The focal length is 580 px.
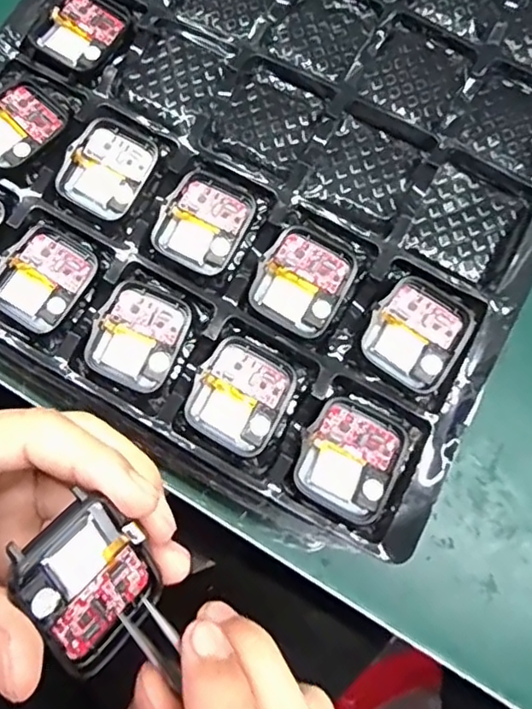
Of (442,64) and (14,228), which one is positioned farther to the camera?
(442,64)

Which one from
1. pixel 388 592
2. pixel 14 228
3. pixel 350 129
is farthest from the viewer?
pixel 388 592

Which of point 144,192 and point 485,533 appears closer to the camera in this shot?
point 144,192

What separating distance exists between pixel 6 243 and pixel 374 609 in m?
0.280

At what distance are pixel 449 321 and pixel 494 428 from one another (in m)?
0.136

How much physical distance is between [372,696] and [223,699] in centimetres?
88.4

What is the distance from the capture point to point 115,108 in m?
0.253

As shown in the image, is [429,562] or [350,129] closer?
[350,129]

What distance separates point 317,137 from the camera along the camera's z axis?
0.262 metres

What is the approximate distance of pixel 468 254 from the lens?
10.35 inches

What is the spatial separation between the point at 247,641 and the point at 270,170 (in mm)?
182

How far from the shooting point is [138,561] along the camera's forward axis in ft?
0.617

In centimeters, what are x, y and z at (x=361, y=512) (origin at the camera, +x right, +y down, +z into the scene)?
(3.7, 6.0, 24.9)

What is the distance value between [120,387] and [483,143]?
19.8 cm

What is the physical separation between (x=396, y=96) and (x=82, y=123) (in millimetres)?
149

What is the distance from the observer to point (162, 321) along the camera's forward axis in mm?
248

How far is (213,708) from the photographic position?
0.165 meters

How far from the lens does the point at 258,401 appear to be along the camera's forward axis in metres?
0.249

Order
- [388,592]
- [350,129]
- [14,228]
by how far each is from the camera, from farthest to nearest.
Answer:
[388,592] → [350,129] → [14,228]

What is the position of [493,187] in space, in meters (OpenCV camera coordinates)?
(0.102, -0.077, 0.268)

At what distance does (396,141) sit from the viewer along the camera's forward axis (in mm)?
268

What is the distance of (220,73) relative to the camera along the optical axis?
0.862 ft

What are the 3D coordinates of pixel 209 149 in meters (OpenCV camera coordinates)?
(-0.026, -0.095, 0.257)
